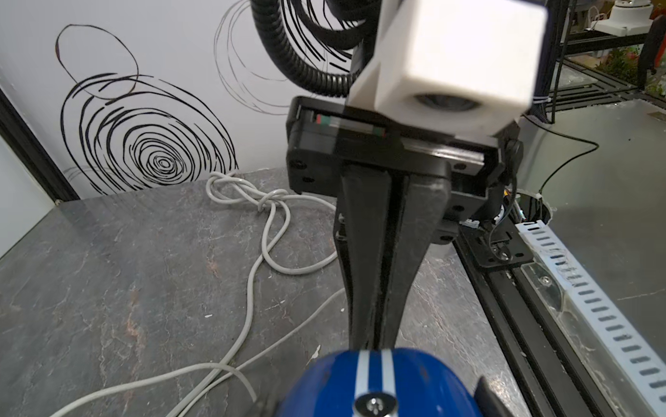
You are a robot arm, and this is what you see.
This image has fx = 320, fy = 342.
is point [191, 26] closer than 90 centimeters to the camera yes
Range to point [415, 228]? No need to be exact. The distance between the lens and point [415, 228] is 13 centimeters.
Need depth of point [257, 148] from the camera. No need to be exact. Looking through the camera, point [257, 148] is about 73 centimeters away.
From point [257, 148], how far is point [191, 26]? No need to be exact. Going straight from point [257, 148] to point [191, 26] covers 23 centimeters.
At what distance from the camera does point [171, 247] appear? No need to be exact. The camera is separated from point [171, 247] by 54 centimeters.
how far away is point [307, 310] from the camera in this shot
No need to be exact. Point [307, 310] lies at roughly 39 centimeters from the camera.
